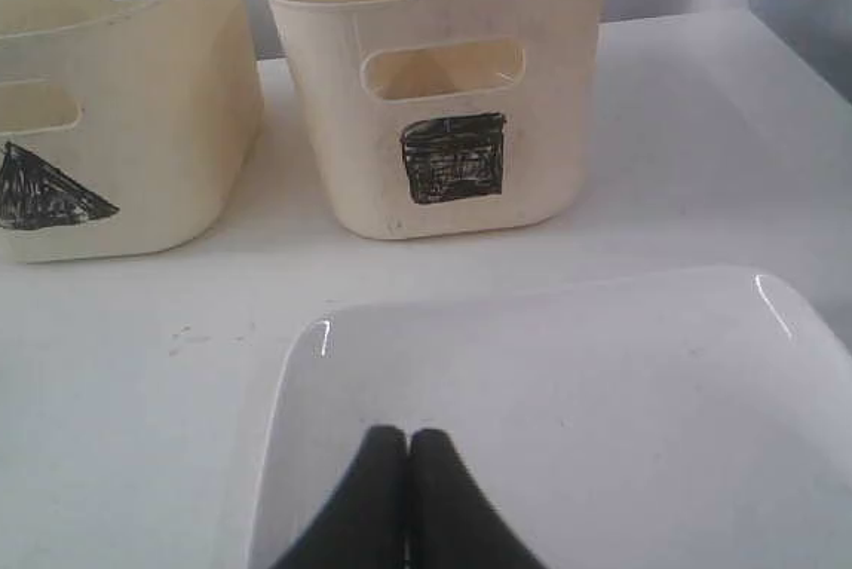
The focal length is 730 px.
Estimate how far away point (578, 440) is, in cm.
32.7
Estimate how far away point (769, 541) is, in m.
0.281
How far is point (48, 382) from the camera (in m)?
0.404
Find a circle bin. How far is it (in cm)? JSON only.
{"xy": [444, 76], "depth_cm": 57.8}
